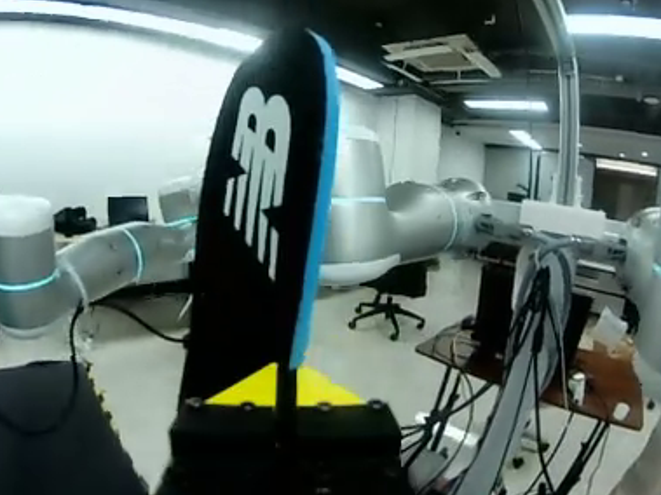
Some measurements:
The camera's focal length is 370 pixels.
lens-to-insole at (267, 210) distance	0.13 m
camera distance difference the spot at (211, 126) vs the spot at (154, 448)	1.75 m
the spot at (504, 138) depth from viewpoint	5.34 m
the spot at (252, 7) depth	2.83 m
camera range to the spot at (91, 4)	1.86 m
